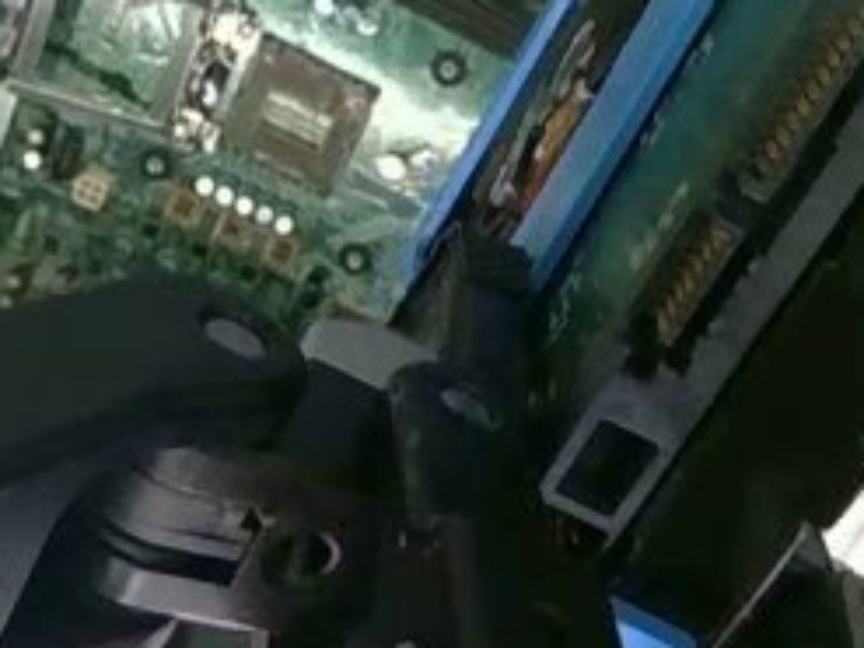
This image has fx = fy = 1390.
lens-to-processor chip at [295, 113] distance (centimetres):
46.0
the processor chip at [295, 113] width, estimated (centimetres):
4.1
